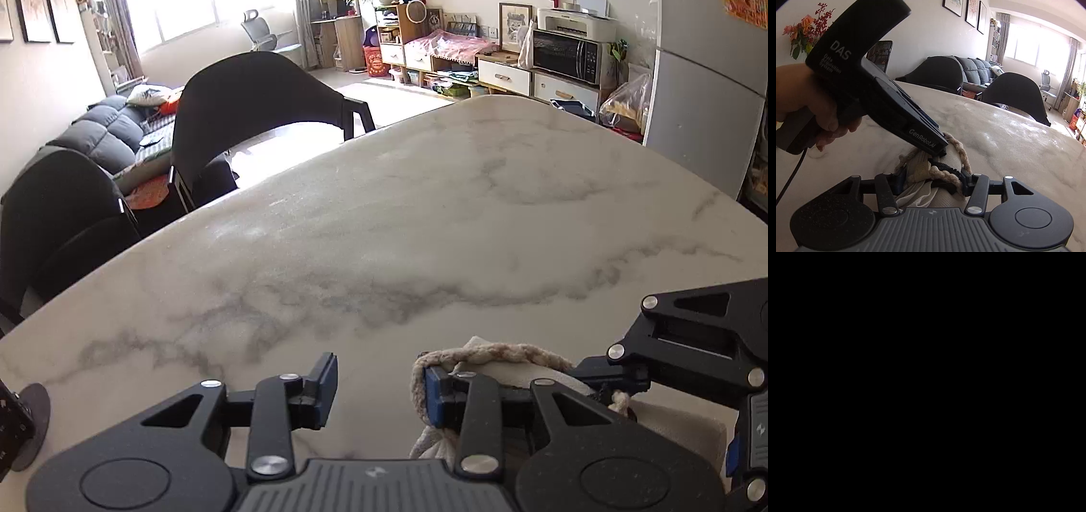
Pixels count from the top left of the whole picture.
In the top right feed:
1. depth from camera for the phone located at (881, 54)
35.3cm
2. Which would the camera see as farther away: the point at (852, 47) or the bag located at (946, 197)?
the bag located at (946, 197)
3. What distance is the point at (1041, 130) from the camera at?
32.2cm
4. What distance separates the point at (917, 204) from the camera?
9.2cm
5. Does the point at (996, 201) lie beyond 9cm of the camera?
yes
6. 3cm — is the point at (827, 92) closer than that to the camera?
no
